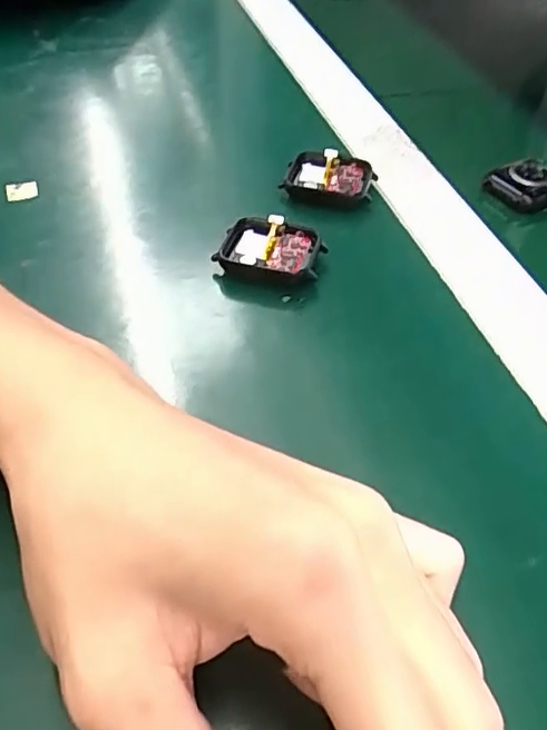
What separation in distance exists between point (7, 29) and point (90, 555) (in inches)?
18.96

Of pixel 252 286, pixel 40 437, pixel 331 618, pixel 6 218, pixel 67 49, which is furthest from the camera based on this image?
pixel 67 49

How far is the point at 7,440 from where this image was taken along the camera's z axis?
16.7cm

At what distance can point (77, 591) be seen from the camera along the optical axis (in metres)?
0.14

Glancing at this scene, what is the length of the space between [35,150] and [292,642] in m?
0.34

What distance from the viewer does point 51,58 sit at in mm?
452

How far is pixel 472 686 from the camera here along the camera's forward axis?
141mm

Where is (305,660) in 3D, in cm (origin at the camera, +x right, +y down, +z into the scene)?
(0.6, 5.8, 12.2)

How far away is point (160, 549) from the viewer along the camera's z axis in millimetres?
136

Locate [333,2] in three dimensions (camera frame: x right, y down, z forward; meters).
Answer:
(0.058, -0.350, 0.603)

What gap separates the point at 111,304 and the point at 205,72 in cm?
27.7

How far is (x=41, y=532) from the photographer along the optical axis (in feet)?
0.48

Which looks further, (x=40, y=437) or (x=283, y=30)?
(x=283, y=30)

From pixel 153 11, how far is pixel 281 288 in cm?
36.4

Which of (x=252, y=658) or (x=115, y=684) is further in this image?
(x=252, y=658)

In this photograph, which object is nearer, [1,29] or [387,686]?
[387,686]

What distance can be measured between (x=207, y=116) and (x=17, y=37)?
0.15m

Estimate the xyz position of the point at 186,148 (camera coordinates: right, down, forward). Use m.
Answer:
(-0.077, -0.193, 0.557)

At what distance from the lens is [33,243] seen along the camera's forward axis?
0.994ft

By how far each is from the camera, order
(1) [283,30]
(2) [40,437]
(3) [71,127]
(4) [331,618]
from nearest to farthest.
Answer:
1. (4) [331,618]
2. (2) [40,437]
3. (3) [71,127]
4. (1) [283,30]

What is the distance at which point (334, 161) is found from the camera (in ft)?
1.12

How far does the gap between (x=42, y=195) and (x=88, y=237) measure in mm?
48

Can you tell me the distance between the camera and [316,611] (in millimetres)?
120
